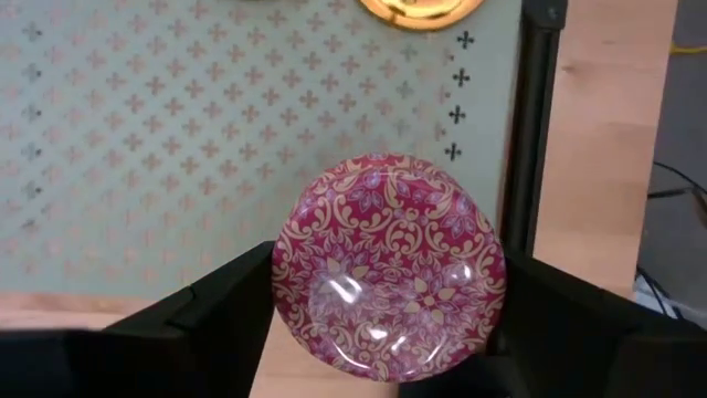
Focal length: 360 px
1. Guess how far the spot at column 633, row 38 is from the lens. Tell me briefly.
Along the camera's viewing axis, the spot at column 633, row 38 is 287mm out.
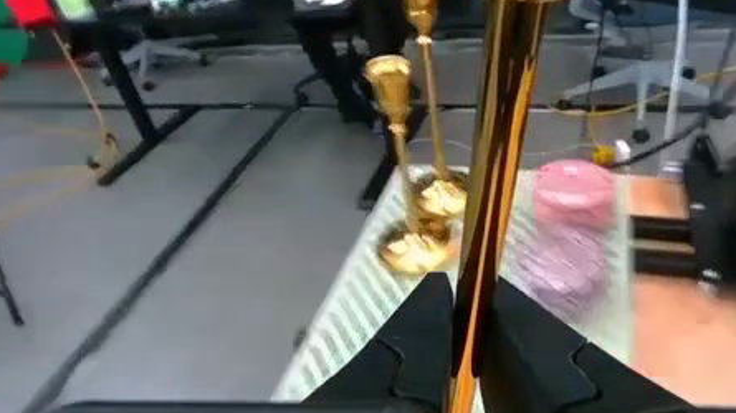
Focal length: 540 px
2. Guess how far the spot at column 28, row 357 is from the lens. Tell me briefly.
Along the camera's viewing axis, the spot at column 28, row 357 is 1793mm out.
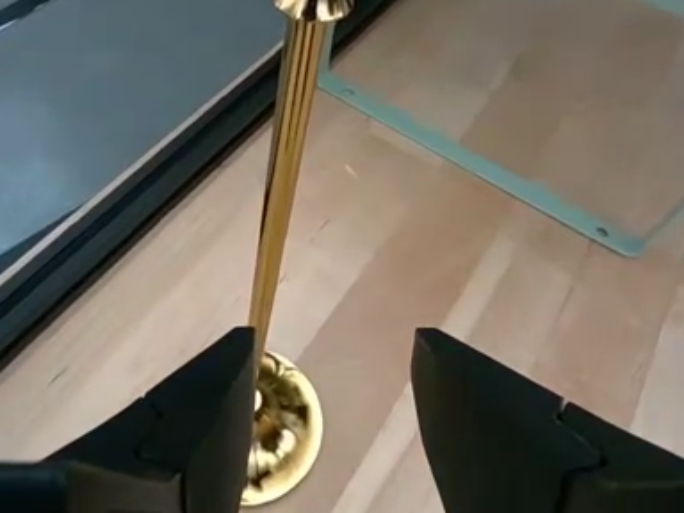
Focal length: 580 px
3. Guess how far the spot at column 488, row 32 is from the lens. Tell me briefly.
Along the camera's viewing axis, the spot at column 488, row 32 is 435mm out.
